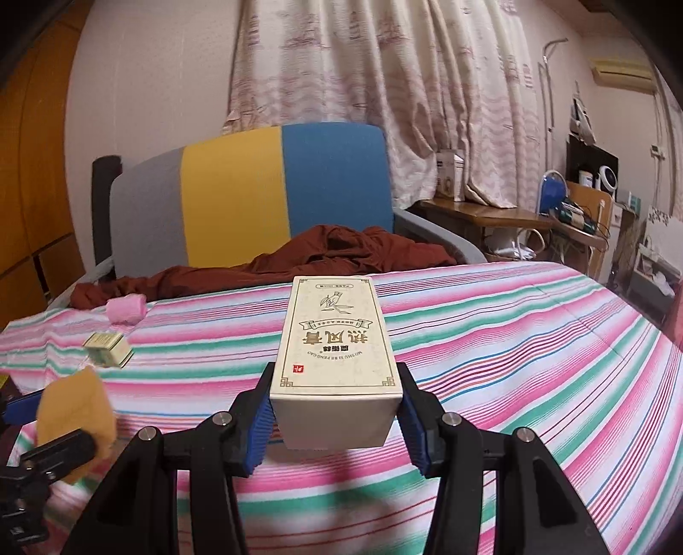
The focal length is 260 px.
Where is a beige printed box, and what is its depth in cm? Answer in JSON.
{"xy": [335, 388], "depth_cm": 10.0}
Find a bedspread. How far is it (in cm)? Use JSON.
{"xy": [534, 346], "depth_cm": 22.8}
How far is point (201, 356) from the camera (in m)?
0.248
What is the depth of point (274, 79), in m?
0.796
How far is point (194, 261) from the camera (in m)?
0.836
